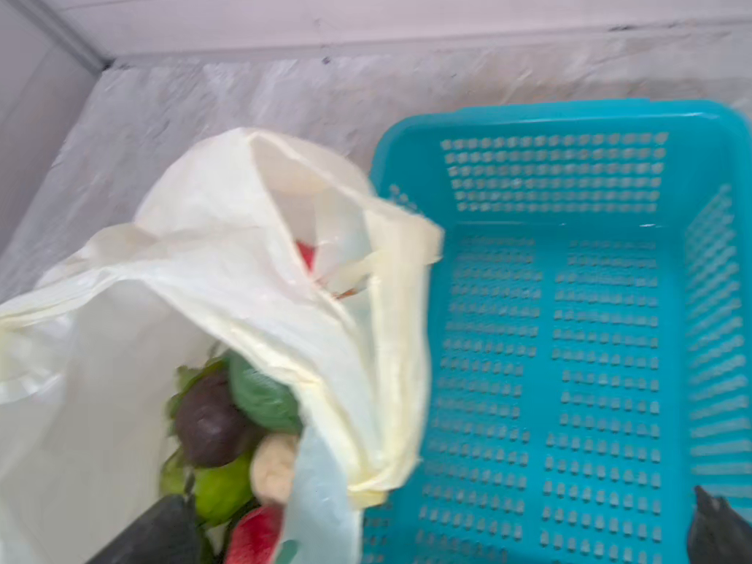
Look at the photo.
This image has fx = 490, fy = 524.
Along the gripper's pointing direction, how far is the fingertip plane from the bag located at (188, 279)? approx. 117 mm
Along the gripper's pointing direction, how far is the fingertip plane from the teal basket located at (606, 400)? approx. 207 mm
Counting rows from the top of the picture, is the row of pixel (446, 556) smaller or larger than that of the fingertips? larger
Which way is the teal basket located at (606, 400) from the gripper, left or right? right
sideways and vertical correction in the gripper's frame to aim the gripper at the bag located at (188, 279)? left 113 mm and down 25 mm
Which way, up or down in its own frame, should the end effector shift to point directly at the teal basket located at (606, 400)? down
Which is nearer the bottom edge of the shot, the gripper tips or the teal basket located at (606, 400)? the gripper tips
